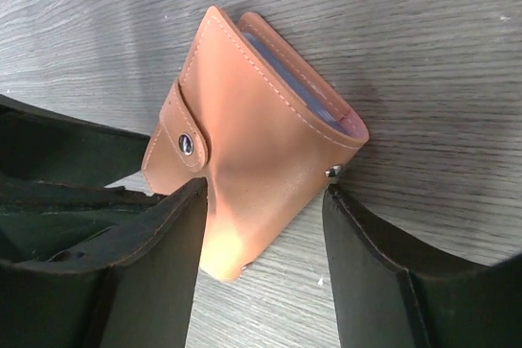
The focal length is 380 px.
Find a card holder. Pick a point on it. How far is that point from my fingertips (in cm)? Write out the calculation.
Where the fingertips would meet: pixel (263, 191), depth ≈ 14.9 cm
Card holder: pixel (236, 127), depth ≈ 14.2 cm
Ahead = object depth − fingertip depth = 14.2 − 14.9 = -0.7 cm
Right of the fingertips ≈ -1.0 cm
Down from the fingertips ≈ -2.5 cm
Total distance = √(ahead² + right² + down²) = √((-0.7)² + (-1.0)² + (-2.5)²) = 2.8 cm
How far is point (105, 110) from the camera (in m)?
0.240
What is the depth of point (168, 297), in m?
0.094
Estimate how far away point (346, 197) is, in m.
0.124
